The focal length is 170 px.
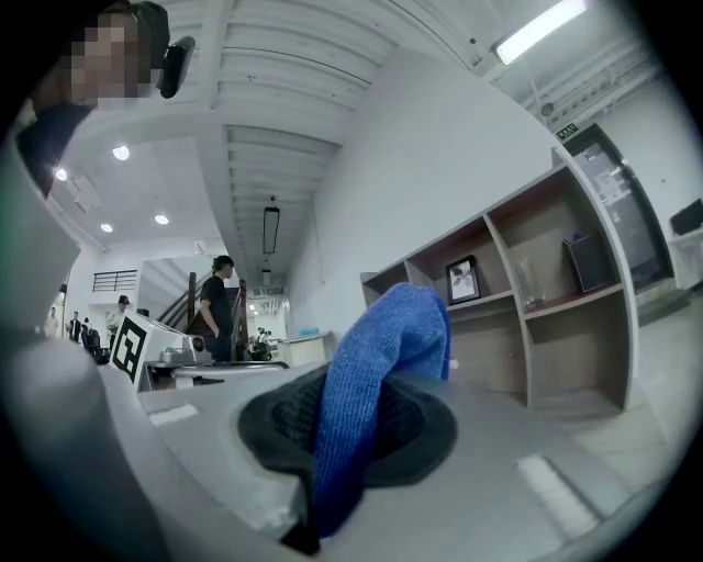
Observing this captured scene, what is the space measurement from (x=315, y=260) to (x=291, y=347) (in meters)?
1.18

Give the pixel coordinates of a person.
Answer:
(216,307)

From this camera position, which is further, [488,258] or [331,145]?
[331,145]

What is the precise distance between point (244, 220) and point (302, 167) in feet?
4.25

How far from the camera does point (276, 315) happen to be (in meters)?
4.14

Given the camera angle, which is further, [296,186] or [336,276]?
[296,186]

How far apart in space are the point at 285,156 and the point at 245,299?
3.56 meters

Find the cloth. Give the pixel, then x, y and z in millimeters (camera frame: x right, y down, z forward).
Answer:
[380,373], at (13, 46, 75)

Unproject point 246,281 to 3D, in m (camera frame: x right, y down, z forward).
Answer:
(-2.869, 0.019, 4.002)

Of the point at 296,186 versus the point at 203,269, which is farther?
the point at 203,269

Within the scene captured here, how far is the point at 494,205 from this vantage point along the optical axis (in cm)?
32.5

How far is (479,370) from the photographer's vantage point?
18.48 inches

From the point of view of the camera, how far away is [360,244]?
3.903ft

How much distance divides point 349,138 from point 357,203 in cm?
74.7

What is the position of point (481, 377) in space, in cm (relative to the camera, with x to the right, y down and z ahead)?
(46.3, 34.8, 45.8)

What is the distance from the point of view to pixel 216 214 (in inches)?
70.03

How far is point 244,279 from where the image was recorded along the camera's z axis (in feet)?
12.88

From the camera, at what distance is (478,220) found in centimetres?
38.1

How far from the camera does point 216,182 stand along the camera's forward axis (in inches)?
53.85
